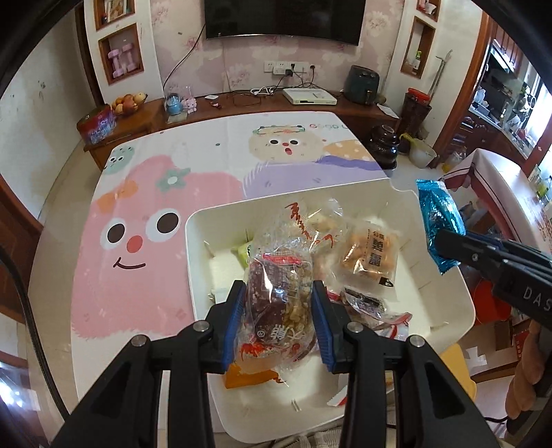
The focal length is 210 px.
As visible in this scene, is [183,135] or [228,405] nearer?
[228,405]

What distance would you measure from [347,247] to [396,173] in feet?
4.98

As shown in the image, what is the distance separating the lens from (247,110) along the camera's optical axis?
111.8 cm

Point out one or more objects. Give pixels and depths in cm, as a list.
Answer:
- table [193, 162]: 40.2 cm
- rectangular plastic bin [445, 286]: 23.0 cm

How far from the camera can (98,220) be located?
0.32 meters

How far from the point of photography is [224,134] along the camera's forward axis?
456 millimetres

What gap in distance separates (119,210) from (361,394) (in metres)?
0.45

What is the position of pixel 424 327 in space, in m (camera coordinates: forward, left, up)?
(0.242, -0.229, -0.145)

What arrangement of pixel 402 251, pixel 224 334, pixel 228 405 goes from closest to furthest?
pixel 224 334, pixel 228 405, pixel 402 251

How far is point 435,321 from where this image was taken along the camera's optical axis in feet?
0.78

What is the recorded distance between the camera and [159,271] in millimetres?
277

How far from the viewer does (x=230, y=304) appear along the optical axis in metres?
0.09

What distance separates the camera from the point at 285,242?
120mm

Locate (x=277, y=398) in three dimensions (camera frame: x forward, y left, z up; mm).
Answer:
(198, -3, -199)

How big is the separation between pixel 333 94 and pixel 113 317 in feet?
5.91

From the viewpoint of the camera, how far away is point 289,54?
1110 millimetres

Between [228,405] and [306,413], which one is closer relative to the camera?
[228,405]

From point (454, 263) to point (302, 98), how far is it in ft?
4.58
